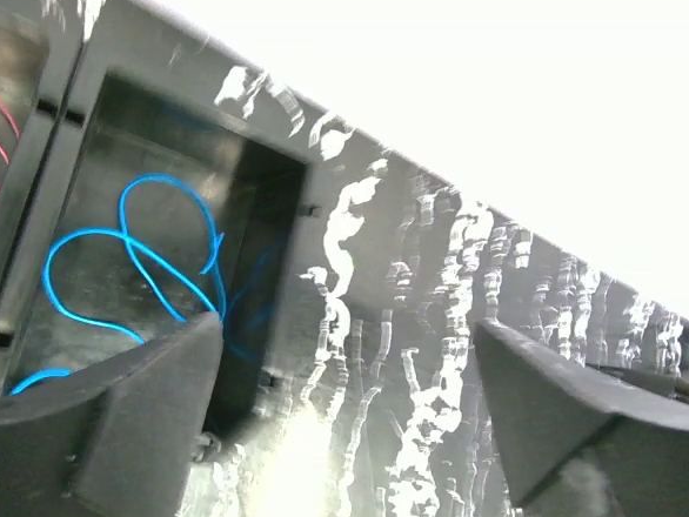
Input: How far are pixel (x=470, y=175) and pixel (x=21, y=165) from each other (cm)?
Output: Approx. 32.8 cm
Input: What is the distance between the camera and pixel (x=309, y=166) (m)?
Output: Approx. 0.247 m
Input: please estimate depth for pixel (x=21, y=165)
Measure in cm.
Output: Approx. 17.8 cm
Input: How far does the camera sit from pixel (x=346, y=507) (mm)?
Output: Approx. 340 mm
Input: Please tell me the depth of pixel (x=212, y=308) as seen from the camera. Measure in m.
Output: Approx. 0.287 m
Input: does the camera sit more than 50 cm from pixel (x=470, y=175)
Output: No
